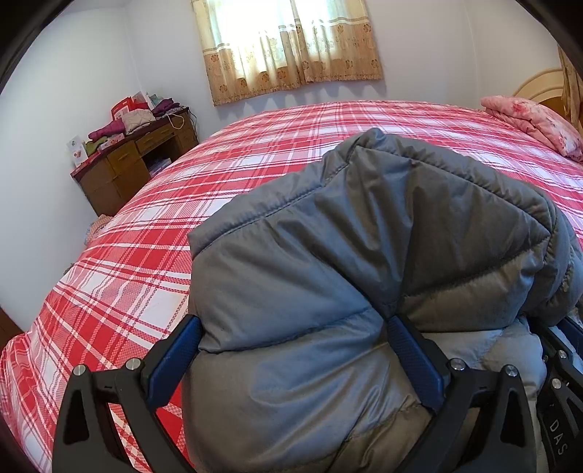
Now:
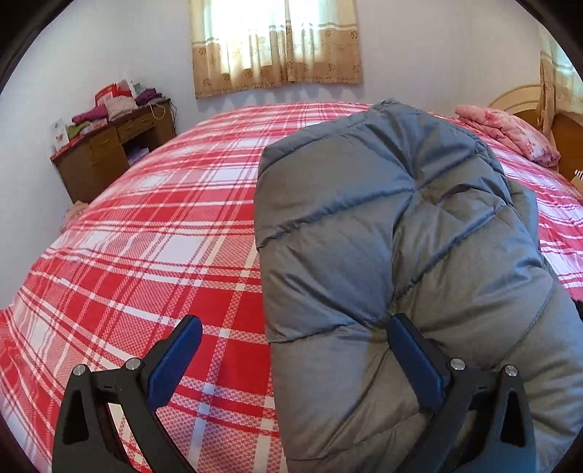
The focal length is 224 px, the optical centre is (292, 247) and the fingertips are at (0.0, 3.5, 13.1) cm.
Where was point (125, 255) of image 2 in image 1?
[116, 307]
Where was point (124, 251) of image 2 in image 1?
[115, 302]
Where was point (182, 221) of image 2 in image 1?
[168, 270]
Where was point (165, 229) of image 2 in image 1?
[152, 279]
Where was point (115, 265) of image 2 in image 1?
[107, 317]
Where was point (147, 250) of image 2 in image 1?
[133, 304]
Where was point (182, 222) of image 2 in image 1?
[167, 271]
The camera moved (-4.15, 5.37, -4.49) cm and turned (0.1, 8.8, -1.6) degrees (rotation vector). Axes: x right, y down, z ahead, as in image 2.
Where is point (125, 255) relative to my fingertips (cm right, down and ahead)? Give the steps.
In image 1: (116, 307)
Lens distortion: too large to triangulate
Depth ≈ 20.3 cm
Right of the camera ≈ -19.0 cm
Down from the camera ≈ 0.9 cm
From the fingertips = (right, down, depth) − fingertips = (-19.0, 0.9, 20.3) − (0.0, 3.5, 13.1) = (-19.0, -2.6, 7.2) cm
Would the fingertips close on that exact spot? no
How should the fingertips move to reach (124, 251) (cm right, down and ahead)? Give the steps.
In image 1: (115, 302)
Lens distortion: too large to triangulate
Depth ≈ 20.9 cm
Right of the camera ≈ -19.8 cm
Down from the camera ≈ 0.4 cm
From the fingertips = (right, down, depth) − fingertips = (-19.8, 0.4, 20.9) − (0.0, 3.5, 13.1) = (-19.8, -3.1, 7.8) cm
Would the fingertips close on that exact spot? no
